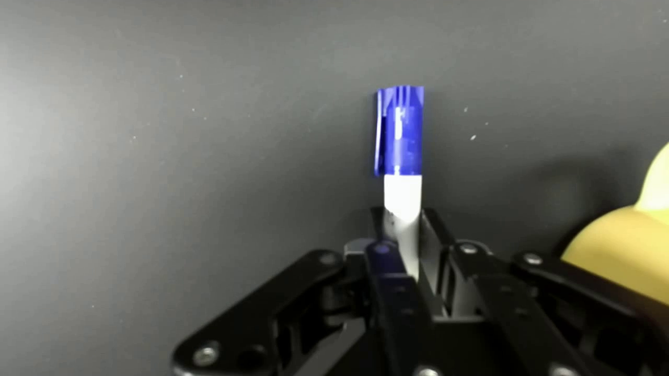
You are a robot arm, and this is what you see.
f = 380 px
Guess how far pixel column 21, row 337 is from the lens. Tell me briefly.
Somewhere near 7.0 in.

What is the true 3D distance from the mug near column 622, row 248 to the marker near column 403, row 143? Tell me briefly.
Around 3.8 in.

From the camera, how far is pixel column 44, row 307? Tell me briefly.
Somewhere near 6.9 in.

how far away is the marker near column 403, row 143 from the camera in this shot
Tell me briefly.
6.2 in or so.

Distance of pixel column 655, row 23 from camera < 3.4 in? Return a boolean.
False

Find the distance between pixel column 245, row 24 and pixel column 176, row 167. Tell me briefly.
~2.7 in

